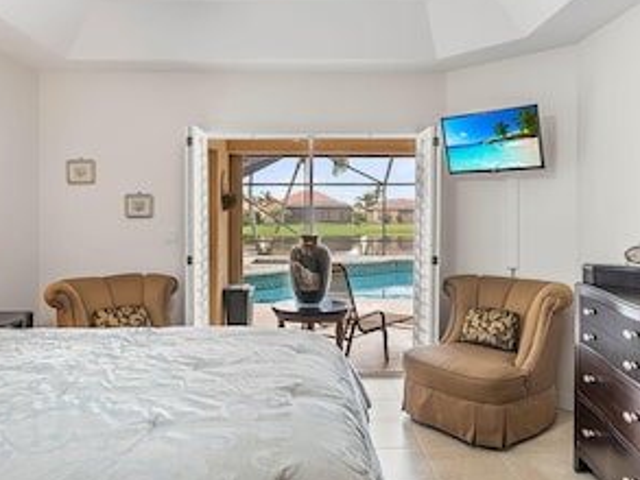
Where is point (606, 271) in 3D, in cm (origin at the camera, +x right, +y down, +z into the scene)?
(150, 16, 323)

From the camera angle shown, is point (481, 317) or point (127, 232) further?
point (127, 232)

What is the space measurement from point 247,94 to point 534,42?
7.34 feet

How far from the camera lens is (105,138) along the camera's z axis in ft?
16.6

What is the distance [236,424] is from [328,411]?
0.27 meters

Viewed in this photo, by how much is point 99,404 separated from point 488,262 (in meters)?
3.70

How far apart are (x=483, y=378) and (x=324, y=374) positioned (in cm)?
183

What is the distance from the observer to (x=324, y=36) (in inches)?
177

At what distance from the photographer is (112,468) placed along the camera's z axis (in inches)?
48.9

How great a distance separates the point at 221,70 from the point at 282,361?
344 centimetres

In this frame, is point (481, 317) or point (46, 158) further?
point (46, 158)

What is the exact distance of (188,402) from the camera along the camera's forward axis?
65.6 inches

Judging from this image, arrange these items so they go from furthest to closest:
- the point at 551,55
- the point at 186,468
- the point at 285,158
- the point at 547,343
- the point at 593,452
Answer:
the point at 285,158
the point at 551,55
the point at 547,343
the point at 593,452
the point at 186,468

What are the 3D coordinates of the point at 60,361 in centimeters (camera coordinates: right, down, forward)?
(-88, 41, 213)

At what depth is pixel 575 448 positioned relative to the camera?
3289 millimetres

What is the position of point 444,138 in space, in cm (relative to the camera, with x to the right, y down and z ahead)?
(99, -81, 486)

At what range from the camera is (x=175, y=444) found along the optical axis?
4.46 feet

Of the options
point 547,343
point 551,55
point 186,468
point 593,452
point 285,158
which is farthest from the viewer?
point 285,158

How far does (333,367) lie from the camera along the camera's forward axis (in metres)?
2.17

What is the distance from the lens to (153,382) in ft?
6.17

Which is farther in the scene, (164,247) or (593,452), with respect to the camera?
(164,247)

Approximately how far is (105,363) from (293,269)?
10.3 ft

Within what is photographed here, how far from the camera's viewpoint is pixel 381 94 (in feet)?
16.5
